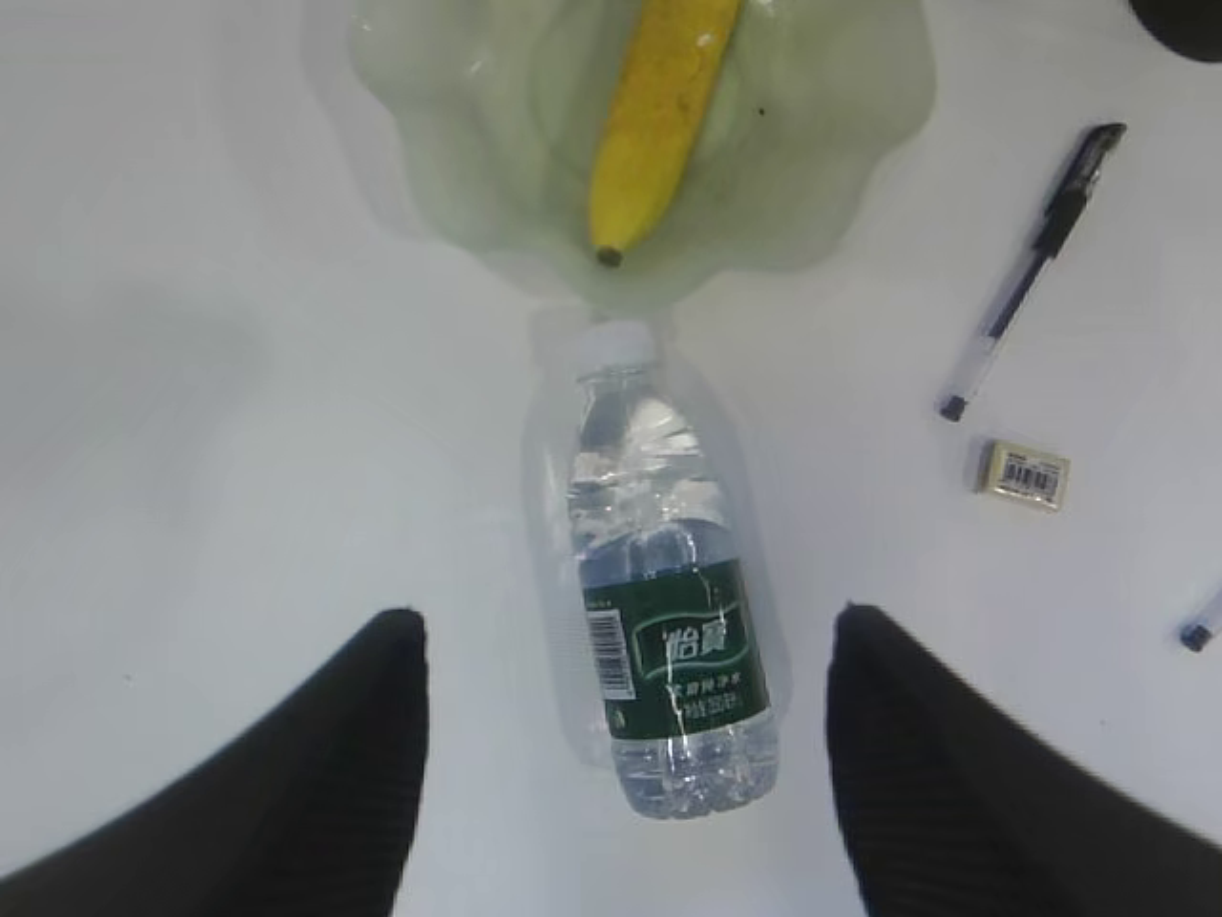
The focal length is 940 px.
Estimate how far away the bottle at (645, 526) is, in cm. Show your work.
Actual size ≈ 17.4 cm
Edges: (601, 326), (709, 811)
Apparent size = √((709 − 601)² + (811 − 326)²) = 497 px
Depth = focal length × actual size / apparent size = 940 × 17.4 / 497 = 32.9 cm
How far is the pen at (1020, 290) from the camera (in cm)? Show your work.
Actual size ≈ 14.7 cm
Edges: (950, 421), (1110, 125)
Apparent size = √((1110 − 950)² + (421 − 125)²) = 336 px
Depth = focal length × actual size / apparent size = 940 × 14.7 / 336 = 41.1 cm
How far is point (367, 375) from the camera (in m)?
0.38
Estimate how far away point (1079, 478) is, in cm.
39.7
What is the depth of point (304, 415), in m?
0.38
